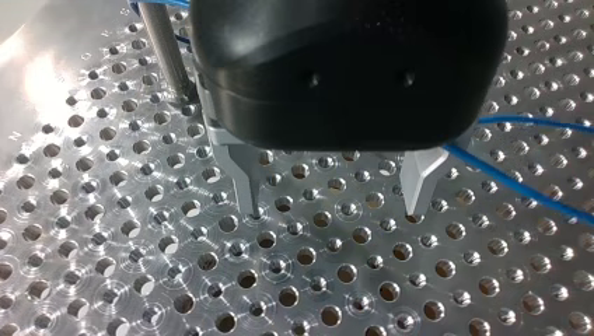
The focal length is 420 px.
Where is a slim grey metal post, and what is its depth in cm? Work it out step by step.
Position in the image: (164, 53)
Edges: (157, 57), (178, 49)
Size in the image = √((178 − 157)² + (57 − 49)²) = 22 px
True size ≈ 1.1 cm
Depth = focal length × true size ÷ size in the image = 420 × 1.1 ÷ 22 = 21.0 cm
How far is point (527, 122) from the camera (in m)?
0.23
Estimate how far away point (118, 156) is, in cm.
21.8
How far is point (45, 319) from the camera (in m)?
0.18
